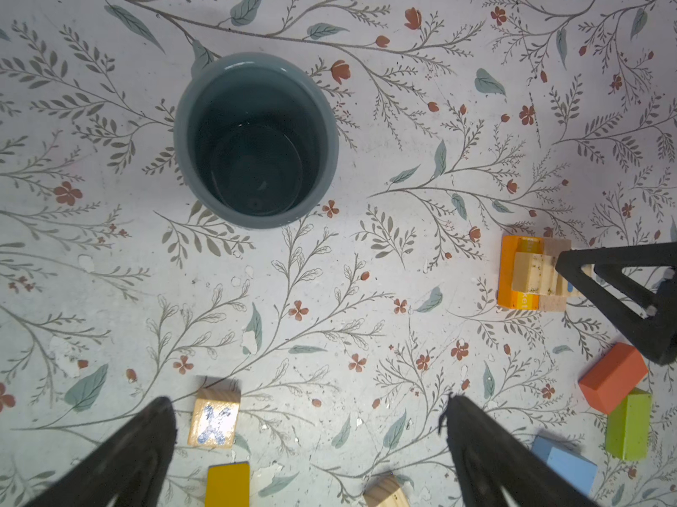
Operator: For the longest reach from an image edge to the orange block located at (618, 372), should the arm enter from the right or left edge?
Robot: left
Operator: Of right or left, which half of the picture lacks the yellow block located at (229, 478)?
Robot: right
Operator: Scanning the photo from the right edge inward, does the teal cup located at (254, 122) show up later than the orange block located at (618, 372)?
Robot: yes
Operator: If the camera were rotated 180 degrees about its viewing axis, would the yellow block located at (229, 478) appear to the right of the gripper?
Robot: yes
